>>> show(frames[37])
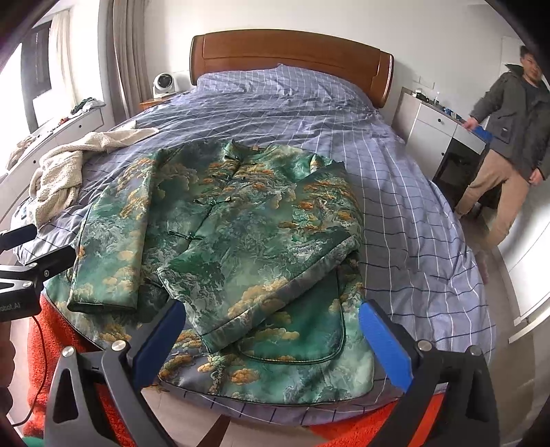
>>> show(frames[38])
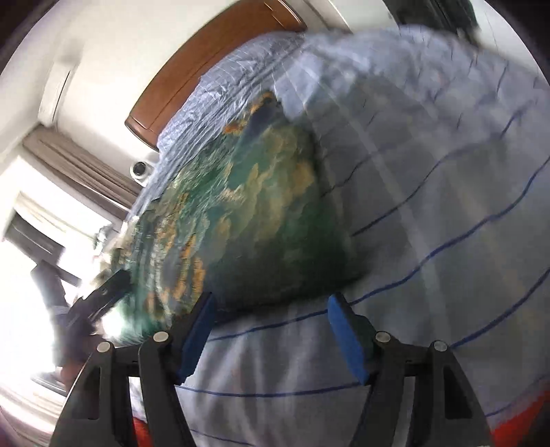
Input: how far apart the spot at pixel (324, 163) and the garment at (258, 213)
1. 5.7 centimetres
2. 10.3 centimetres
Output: 2
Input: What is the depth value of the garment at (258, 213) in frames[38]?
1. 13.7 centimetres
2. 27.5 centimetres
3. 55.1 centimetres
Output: 1
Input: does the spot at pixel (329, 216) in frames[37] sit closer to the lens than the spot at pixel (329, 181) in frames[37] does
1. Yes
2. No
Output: 1
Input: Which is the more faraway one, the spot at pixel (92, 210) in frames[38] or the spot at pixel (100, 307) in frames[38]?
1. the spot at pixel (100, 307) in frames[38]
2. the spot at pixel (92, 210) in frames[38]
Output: 2
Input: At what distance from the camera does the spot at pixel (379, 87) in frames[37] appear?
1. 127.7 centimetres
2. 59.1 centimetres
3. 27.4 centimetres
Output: 1
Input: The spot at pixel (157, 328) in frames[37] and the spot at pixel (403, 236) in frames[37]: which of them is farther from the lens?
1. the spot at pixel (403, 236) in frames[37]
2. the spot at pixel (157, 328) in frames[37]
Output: 1
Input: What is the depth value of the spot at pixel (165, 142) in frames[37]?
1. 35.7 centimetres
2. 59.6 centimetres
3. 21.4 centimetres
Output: 2
